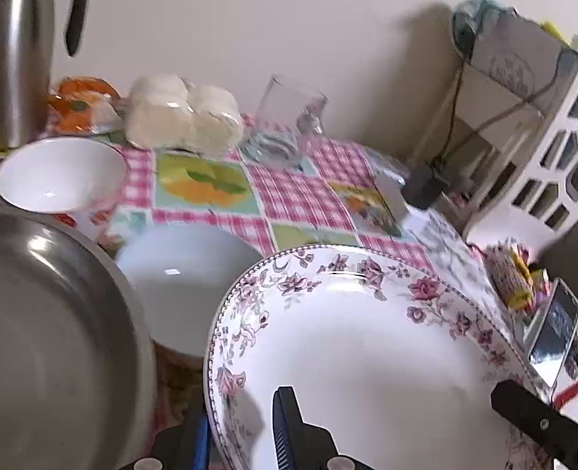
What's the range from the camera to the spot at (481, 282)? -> 53.3 cm.
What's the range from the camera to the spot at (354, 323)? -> 19.1 cm.
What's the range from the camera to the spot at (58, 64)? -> 45.1 cm.
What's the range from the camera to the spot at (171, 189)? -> 37.5 cm.
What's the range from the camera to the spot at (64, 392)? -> 15.4 cm.
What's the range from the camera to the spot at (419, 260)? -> 48.0 cm.
